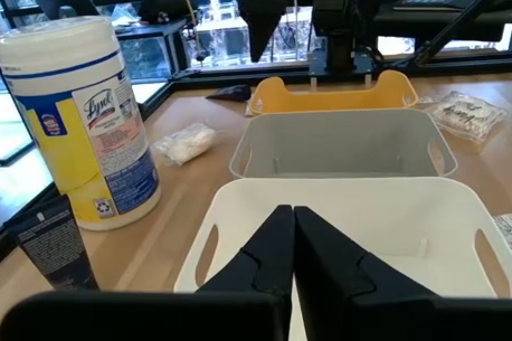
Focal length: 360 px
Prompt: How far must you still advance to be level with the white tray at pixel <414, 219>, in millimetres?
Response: roughly 159 millimetres

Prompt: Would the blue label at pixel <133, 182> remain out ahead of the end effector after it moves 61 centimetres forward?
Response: no

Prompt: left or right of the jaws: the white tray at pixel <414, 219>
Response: right

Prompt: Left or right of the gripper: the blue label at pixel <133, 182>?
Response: left

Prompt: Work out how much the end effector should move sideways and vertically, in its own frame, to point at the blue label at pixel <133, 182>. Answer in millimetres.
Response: left: 146 millimetres, then down: 105 millimetres

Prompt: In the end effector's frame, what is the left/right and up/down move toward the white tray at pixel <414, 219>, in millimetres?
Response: right: 115 millimetres, then down: 90 millimetres

